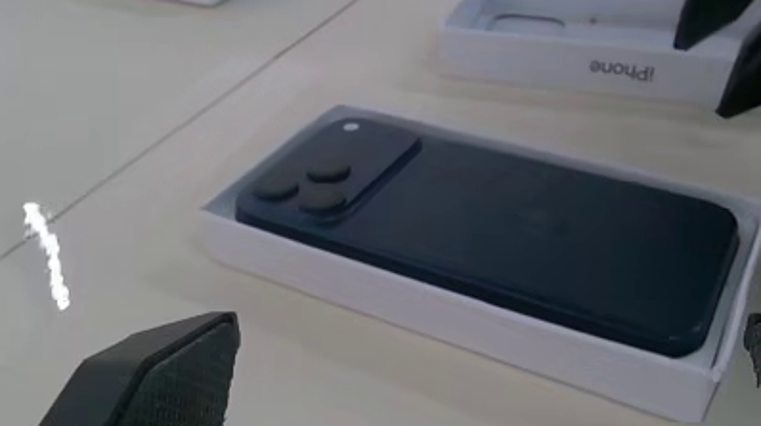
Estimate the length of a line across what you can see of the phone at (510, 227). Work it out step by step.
Physical size ~ 16.0 cm
Edges: (271, 159), (722, 288)
Size in the image = sqrt((722 - 271)**2 + (288 - 159)**2) = 469 px
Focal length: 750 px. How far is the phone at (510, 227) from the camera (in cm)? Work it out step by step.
Depth = focal length * physical size / size in the image = 750 * 16.0 / 469 = 25.6 cm
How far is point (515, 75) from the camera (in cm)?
36.8
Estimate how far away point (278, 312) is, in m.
0.250
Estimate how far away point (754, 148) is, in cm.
32.0
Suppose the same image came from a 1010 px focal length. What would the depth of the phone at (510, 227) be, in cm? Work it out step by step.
Depth = focal length * physical size / size in the image = 1010 * 16.0 / 469 = 34.5 cm
